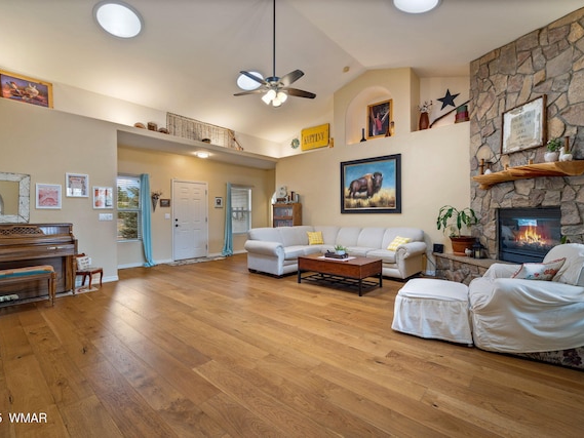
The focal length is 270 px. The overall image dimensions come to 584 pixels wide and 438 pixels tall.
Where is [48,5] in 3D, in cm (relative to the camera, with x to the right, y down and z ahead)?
(-302, -265, 336)

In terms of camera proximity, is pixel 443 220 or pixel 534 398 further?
pixel 443 220

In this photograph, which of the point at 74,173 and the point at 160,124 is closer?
the point at 74,173

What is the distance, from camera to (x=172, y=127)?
235 inches

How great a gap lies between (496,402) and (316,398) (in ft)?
3.52

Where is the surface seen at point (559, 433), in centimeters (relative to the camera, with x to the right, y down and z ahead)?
(137, 110, 138)

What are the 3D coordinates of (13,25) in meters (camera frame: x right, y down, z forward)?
(-3.60, -2.51, 3.51)

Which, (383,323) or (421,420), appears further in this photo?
(383,323)

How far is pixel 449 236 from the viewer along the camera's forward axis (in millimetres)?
4842

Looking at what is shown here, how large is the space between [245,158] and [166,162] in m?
1.89

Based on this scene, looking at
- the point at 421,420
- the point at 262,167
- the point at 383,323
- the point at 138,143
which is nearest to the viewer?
the point at 421,420

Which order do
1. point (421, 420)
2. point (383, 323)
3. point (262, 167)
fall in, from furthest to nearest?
point (262, 167) → point (383, 323) → point (421, 420)

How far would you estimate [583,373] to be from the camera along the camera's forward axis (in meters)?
1.92

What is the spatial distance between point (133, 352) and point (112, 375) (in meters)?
0.33

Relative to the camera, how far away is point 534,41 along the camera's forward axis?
3.66m

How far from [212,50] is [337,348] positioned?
4875 millimetres

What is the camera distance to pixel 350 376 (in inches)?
74.1

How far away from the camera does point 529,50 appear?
12.2ft

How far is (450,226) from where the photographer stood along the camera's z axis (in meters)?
4.84

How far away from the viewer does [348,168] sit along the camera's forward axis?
244 inches

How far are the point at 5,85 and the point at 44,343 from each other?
4.04m

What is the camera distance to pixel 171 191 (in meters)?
6.54

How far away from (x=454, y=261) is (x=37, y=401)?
4978 mm
